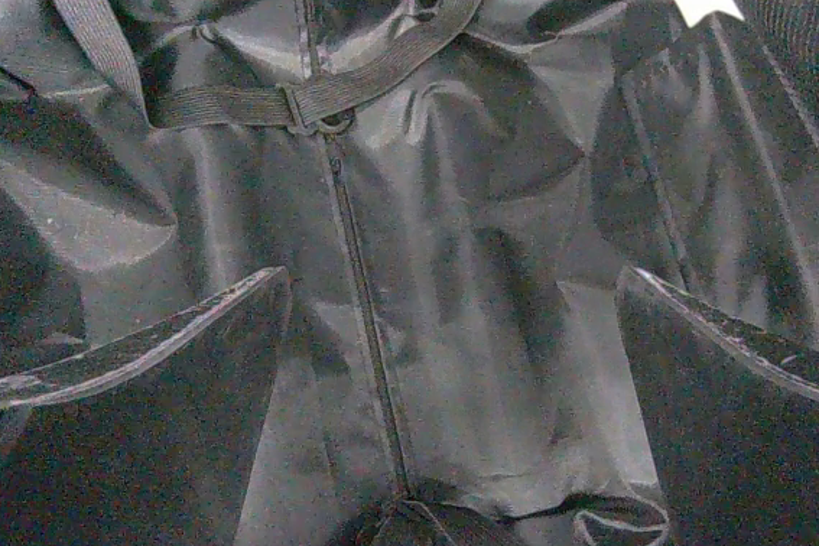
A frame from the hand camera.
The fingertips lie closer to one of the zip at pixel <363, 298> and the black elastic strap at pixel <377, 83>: the zip.
